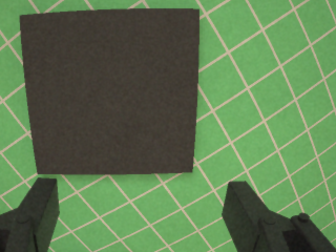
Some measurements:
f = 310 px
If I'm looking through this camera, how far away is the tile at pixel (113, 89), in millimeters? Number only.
177

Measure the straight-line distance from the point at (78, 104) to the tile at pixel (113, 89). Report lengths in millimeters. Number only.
23

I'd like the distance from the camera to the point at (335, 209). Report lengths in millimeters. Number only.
244

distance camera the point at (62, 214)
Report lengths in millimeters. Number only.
210

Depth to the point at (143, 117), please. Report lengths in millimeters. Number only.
185

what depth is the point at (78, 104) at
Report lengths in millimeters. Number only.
177

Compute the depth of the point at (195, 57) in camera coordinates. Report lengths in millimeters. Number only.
176

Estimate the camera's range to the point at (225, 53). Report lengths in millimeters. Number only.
182

